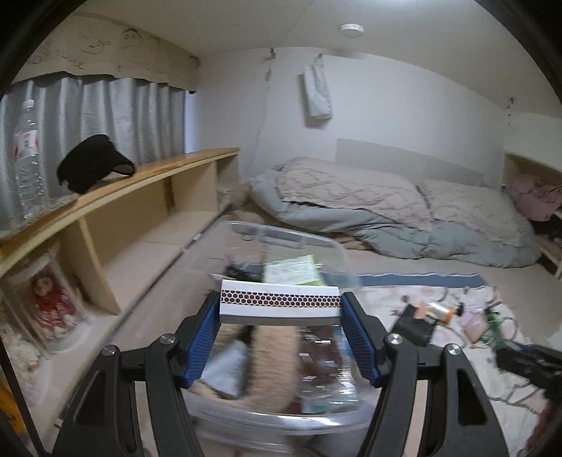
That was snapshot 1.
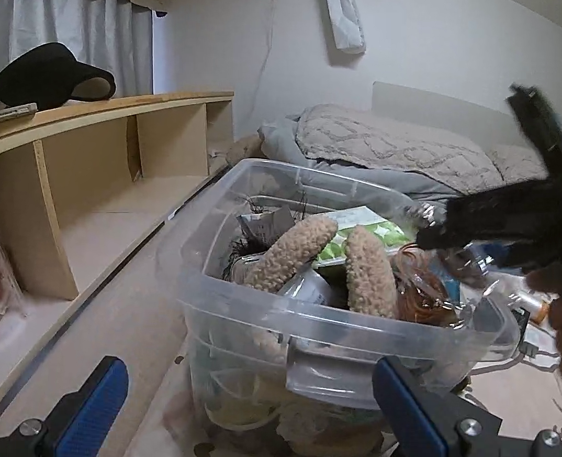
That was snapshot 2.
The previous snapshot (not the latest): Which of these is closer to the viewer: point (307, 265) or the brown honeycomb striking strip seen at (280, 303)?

the brown honeycomb striking strip seen at (280, 303)

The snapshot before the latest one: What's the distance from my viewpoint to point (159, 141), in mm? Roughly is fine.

roughly 839 mm

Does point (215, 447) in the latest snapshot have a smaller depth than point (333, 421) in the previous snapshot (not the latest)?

no

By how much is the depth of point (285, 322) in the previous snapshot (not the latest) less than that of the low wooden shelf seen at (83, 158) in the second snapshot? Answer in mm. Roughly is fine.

617 mm

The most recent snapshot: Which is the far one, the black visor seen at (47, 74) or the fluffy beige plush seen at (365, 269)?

the black visor

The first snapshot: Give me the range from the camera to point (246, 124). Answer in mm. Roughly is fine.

roughly 1100 mm

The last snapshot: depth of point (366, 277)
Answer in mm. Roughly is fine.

roughly 223 mm

